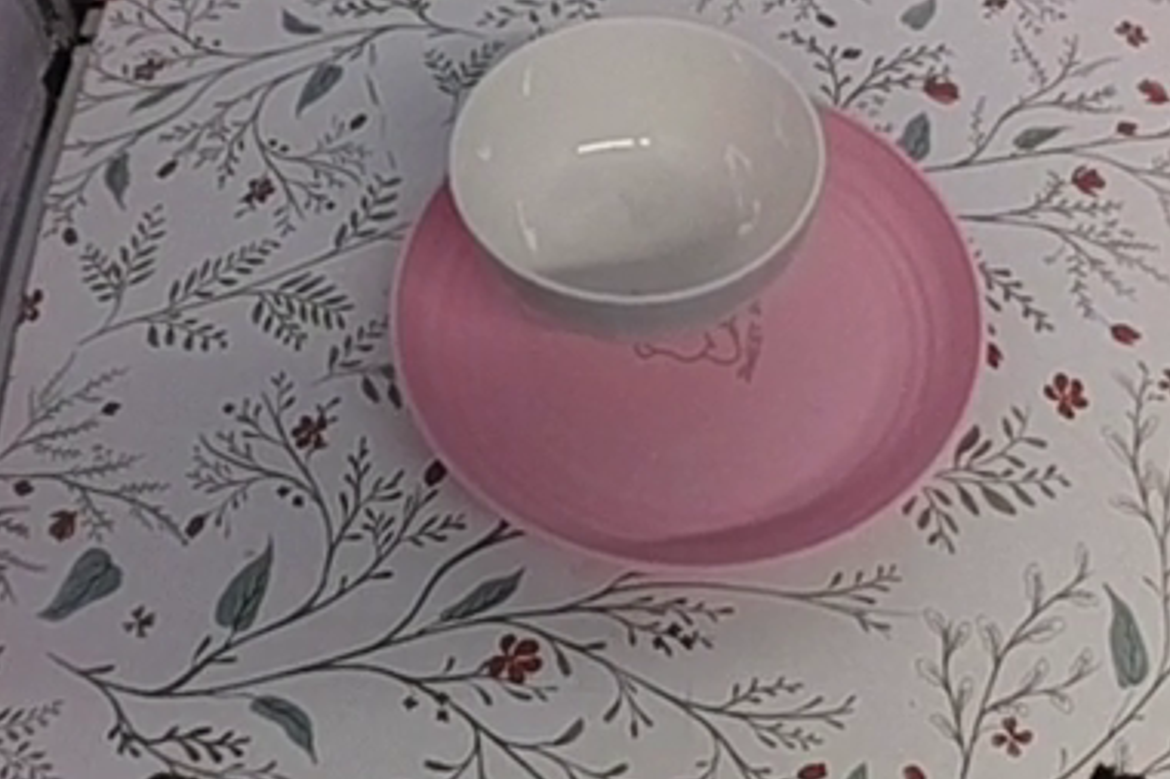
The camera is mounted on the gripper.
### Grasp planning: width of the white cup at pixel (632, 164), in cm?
11.5 centimetres

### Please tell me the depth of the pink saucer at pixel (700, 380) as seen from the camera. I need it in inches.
13.8 inches

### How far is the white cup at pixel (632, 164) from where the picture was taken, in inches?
14.4 inches

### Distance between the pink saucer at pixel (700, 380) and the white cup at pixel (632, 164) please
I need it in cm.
7.9 centimetres

